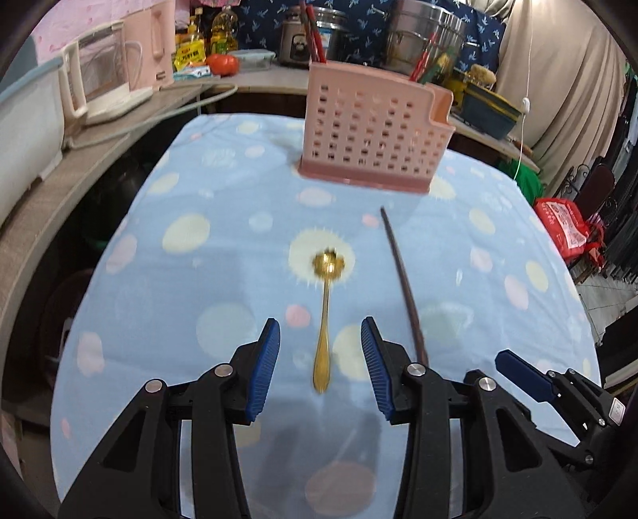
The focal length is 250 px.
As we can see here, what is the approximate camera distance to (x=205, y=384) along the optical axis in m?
0.067

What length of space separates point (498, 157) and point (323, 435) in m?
1.001

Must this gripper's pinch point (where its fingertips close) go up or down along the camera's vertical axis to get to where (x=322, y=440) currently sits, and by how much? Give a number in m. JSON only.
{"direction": "down", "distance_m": 0.086}

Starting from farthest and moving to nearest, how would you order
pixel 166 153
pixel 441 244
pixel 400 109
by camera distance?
1. pixel 166 153
2. pixel 441 244
3. pixel 400 109

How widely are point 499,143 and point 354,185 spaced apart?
26.05 inches

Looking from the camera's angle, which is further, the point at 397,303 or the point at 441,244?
the point at 441,244

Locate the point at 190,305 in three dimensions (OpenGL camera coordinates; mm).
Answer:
(-105, -38, -179)

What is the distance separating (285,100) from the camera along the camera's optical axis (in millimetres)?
552

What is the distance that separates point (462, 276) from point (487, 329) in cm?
6.5

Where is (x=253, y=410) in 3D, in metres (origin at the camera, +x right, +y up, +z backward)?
(-0.021, -0.048, -0.066)

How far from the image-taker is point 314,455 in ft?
0.407

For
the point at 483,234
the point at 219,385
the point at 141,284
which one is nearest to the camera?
the point at 219,385

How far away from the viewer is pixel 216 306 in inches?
7.20

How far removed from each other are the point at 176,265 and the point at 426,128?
1.000ft

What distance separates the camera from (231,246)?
221 mm

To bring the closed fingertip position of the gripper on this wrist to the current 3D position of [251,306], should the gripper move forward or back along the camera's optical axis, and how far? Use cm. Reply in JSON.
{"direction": "forward", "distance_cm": 5.7}

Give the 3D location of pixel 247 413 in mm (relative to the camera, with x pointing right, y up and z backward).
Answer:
(-22, -48, -62)

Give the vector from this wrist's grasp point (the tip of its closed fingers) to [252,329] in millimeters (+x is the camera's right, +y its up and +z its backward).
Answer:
(-51, -19, -45)

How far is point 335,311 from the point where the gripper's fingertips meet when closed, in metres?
0.066

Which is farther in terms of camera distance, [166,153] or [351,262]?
[166,153]

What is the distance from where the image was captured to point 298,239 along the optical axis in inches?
9.28

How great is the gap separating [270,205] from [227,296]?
0.116 meters

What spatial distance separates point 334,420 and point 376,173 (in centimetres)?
27.4

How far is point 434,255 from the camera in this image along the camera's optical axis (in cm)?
24.5

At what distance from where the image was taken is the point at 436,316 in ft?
0.659

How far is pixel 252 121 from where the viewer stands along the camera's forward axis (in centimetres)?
39.1
